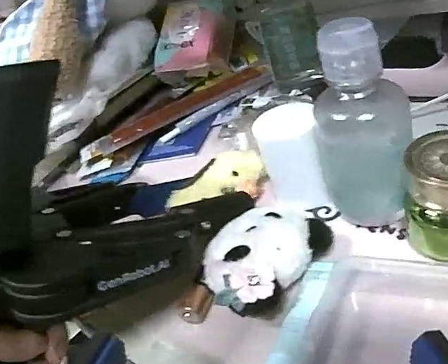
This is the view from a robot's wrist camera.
I need to know if the surface at (x=71, y=251) is closer than 0.1 meters to the camera.
No.
Please report the distance between the lens and the surface at (x=254, y=175). Tell me briefly.
Looks like 0.261 meters.
The surface at (x=360, y=124) — depth? Answer in a sentence.
The depth is 0.184 meters.
